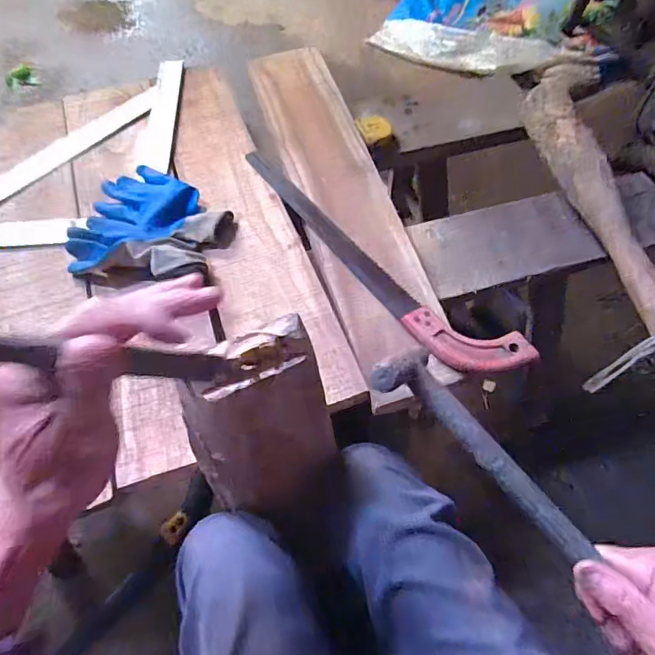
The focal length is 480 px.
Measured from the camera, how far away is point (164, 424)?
53.3 centimetres

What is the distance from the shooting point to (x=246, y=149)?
74.5 cm

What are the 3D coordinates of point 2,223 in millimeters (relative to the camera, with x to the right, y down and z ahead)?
(-456, -147, 679)

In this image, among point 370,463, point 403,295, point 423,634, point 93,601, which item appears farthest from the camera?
point 93,601

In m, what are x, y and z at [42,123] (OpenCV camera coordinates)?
(-0.455, -0.326, 0.771)

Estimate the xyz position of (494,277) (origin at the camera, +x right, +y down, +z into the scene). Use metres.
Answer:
(0.228, -0.068, 0.658)

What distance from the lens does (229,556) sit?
1.559 feet

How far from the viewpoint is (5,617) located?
0.765 feet

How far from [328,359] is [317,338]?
3.1cm

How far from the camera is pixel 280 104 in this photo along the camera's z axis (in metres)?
0.80

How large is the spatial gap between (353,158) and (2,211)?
51.3 centimetres

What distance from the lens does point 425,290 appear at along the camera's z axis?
612mm

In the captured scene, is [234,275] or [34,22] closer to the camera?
[234,275]

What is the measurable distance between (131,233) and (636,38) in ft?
6.10

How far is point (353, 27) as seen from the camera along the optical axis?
6.999 feet

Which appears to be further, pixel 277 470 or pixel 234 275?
pixel 234 275

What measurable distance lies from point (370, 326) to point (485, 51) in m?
1.46

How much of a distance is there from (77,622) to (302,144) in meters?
0.93

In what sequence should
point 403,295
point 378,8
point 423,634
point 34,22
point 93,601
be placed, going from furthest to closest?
1. point 378,8
2. point 34,22
3. point 93,601
4. point 403,295
5. point 423,634

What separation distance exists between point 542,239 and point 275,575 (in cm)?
56.7

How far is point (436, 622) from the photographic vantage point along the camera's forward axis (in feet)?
1.51

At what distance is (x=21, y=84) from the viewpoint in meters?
1.73

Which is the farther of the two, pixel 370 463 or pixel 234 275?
pixel 234 275
